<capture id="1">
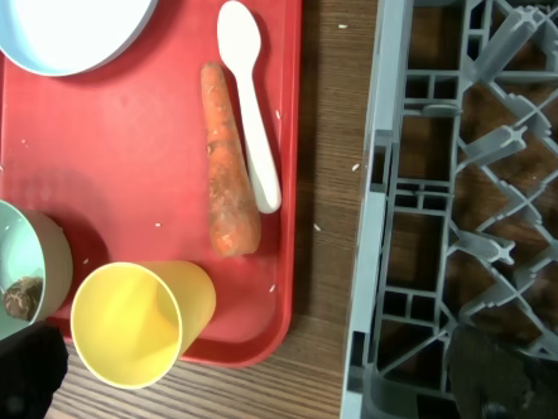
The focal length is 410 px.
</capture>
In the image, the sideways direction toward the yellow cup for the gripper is left.
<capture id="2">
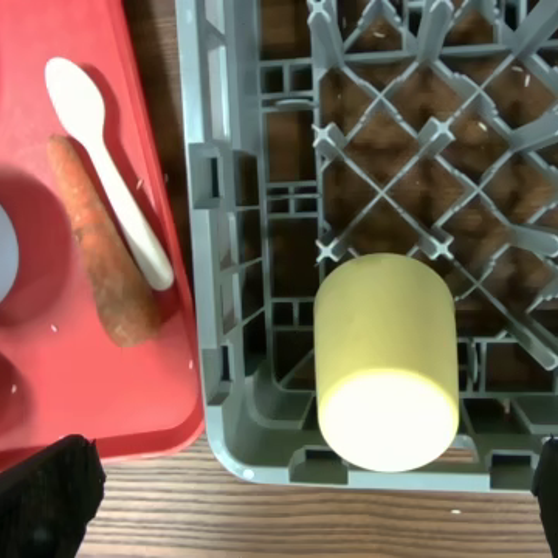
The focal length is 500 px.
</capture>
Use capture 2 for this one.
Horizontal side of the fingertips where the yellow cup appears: right
